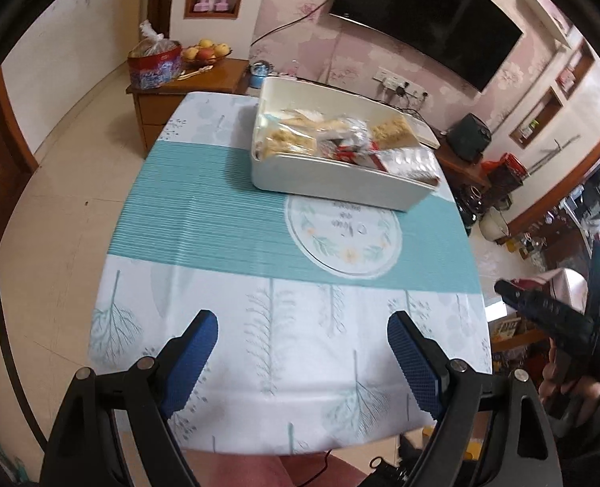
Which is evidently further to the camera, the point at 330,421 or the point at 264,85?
the point at 264,85

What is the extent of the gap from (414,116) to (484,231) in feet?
3.685

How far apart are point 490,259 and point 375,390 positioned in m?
1.953

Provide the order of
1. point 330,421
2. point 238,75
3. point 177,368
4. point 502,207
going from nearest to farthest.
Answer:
point 177,368 < point 330,421 < point 238,75 < point 502,207

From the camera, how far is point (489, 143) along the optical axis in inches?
46.98

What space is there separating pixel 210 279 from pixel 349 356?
20.2cm

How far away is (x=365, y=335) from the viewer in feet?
1.008

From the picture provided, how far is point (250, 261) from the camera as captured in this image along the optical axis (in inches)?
12.46

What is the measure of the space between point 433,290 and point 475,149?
1.492 m

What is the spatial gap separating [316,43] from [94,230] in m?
1.509

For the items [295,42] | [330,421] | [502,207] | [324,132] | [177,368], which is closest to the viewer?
[177,368]

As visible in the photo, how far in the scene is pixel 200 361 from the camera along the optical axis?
0.092 meters

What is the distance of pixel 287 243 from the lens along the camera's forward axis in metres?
0.342

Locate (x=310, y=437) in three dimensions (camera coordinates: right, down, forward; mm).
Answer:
(13, 232, 227)

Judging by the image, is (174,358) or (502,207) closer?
(174,358)

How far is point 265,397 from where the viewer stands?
241 mm

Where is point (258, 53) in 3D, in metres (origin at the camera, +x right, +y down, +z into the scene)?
(-0.234, -1.083, 1.079)

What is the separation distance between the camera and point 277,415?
0.764 feet

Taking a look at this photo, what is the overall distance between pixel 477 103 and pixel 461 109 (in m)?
0.145

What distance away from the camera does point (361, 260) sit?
1.182 ft

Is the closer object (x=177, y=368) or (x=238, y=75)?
(x=177, y=368)

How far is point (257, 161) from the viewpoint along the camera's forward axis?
0.314 m

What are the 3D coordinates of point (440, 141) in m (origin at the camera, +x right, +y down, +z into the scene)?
(0.946, -0.696, 1.366)
